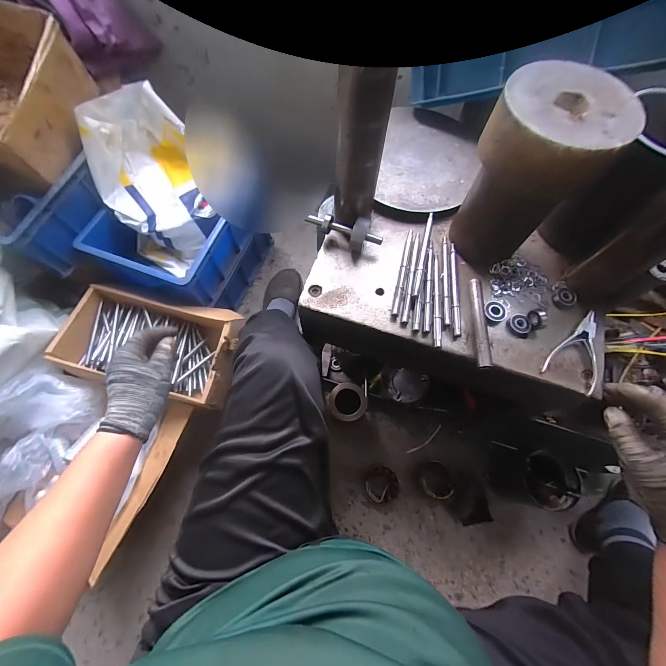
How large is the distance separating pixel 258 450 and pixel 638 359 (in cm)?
64.6

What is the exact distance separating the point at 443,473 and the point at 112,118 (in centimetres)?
110.2

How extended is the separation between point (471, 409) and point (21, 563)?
33.07 inches

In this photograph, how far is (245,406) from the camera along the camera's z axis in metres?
0.399

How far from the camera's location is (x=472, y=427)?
833 mm

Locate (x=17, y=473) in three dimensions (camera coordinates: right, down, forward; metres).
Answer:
(-0.601, 0.268, 0.606)

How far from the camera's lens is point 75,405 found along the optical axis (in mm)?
673

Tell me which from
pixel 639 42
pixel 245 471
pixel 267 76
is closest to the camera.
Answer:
pixel 245 471

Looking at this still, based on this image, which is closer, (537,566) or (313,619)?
(313,619)

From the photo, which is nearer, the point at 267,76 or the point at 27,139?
the point at 27,139

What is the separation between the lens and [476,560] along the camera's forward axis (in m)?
0.736

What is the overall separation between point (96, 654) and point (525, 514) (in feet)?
3.188

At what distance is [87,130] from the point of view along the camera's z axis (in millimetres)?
642

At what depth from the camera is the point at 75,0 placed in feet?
2.212

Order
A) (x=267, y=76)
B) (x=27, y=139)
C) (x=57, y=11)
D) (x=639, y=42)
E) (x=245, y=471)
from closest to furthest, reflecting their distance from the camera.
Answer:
1. (x=245, y=471)
2. (x=639, y=42)
3. (x=27, y=139)
4. (x=57, y=11)
5. (x=267, y=76)

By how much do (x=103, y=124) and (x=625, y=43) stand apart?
927 mm

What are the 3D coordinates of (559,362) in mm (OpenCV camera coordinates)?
(329, 43, 462)

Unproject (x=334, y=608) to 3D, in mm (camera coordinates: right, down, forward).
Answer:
(1, 243, 280)

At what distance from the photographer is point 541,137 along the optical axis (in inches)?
12.86

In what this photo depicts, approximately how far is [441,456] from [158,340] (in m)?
0.692

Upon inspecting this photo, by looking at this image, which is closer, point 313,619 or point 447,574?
point 313,619

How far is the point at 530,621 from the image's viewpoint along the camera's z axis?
16.58 inches

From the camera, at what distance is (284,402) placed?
0.403m
